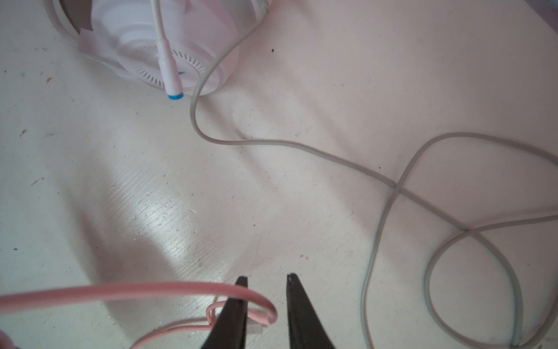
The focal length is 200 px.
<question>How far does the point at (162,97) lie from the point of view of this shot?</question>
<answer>The point at (162,97) sits about 210 mm away.</answer>
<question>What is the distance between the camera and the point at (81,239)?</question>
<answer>214 mm from the camera.</answer>
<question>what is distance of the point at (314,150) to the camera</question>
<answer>About 192 mm.</answer>
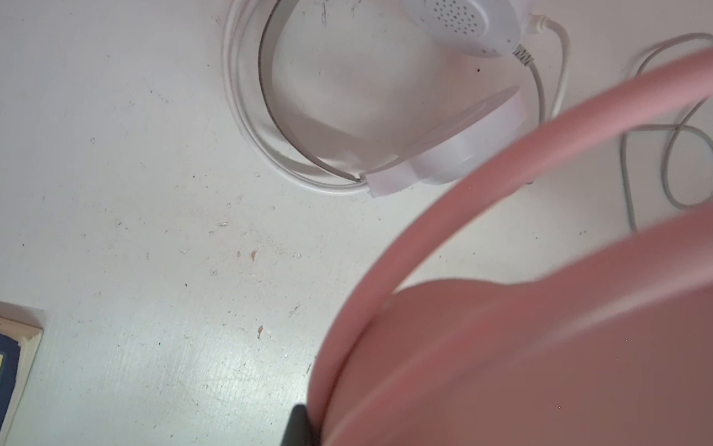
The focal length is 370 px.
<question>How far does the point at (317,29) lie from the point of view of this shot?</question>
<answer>The point at (317,29) sits about 306 mm away.</answer>
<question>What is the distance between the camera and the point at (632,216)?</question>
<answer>429 mm from the camera.</answer>
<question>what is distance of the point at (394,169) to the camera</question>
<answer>About 281 mm.</answer>
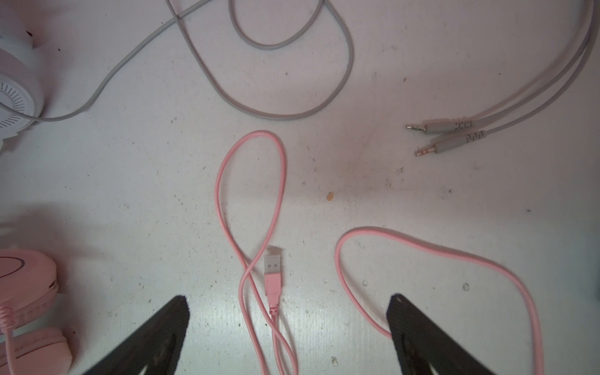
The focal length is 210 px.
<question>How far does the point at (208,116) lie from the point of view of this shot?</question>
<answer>The point at (208,116) sits about 222 mm away.</answer>
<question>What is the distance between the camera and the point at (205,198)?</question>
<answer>218 mm from the camera.</answer>
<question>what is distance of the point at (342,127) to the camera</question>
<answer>About 194 mm.</answer>
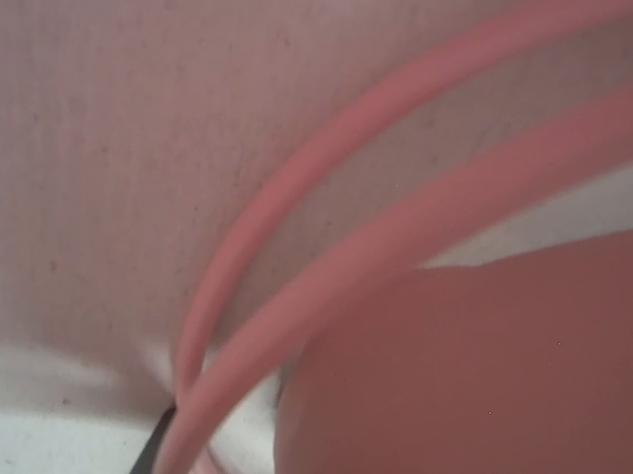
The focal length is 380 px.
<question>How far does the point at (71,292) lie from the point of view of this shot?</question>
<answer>The point at (71,292) sits about 66 mm away.</answer>
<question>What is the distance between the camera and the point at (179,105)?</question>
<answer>56 mm from the camera.</answer>
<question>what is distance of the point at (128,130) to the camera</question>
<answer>About 55 mm.</answer>
